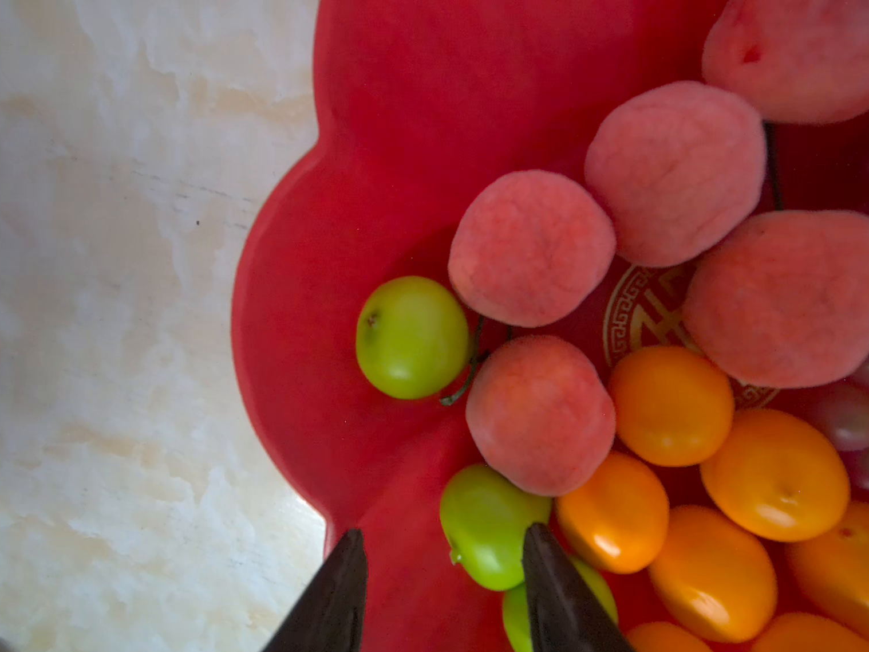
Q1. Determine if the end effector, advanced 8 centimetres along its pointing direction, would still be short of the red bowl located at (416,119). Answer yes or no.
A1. No.

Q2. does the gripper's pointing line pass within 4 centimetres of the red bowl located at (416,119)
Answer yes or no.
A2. No.

